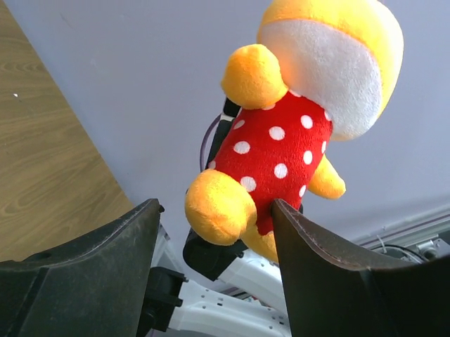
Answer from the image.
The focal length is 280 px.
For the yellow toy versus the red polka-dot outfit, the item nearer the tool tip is the red polka-dot outfit.
